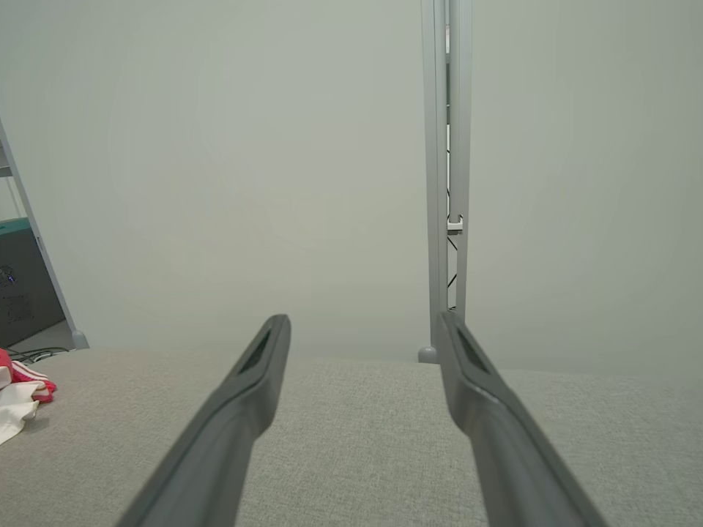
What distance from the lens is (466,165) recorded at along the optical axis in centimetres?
60.8

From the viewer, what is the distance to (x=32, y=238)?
1.611 metres

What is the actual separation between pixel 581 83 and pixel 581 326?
39.1cm

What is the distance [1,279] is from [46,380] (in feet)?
4.928

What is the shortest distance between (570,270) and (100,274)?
102.2 centimetres

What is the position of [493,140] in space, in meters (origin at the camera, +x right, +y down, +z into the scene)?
(0.226, -0.196, 0.584)

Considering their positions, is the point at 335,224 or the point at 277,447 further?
the point at 335,224

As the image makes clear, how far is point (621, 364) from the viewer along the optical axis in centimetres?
61.5

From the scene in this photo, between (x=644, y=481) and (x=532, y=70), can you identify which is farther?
(x=532, y=70)

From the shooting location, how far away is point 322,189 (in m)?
0.678

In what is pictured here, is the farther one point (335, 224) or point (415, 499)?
point (335, 224)

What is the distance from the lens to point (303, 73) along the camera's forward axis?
2.076ft

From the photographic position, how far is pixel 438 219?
0.640 m

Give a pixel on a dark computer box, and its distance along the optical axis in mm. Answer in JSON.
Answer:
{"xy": [9, 292], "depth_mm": 1506}

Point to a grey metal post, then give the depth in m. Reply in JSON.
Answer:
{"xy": [439, 184], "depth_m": 0.625}

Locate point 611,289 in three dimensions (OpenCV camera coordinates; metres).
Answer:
(0.438, 0.043, 0.590)

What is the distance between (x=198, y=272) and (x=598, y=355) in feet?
2.673

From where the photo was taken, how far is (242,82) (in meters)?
0.664

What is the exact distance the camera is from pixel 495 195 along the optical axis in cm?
60.5
